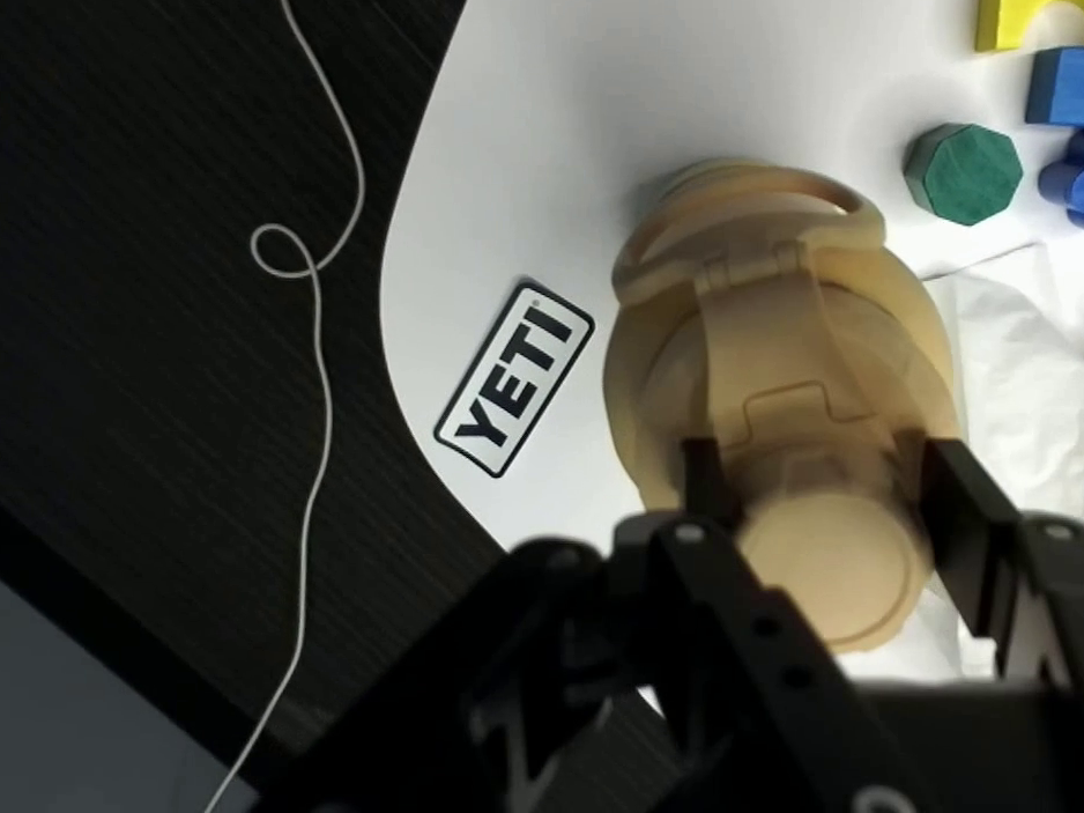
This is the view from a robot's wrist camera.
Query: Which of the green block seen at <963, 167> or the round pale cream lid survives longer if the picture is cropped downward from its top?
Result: The round pale cream lid
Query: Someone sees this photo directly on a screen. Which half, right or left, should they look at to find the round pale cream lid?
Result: Right
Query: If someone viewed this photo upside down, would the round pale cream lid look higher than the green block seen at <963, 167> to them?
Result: Yes
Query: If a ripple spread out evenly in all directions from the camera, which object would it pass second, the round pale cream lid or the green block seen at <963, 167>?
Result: The green block
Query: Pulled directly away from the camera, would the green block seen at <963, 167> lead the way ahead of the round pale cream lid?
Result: Yes
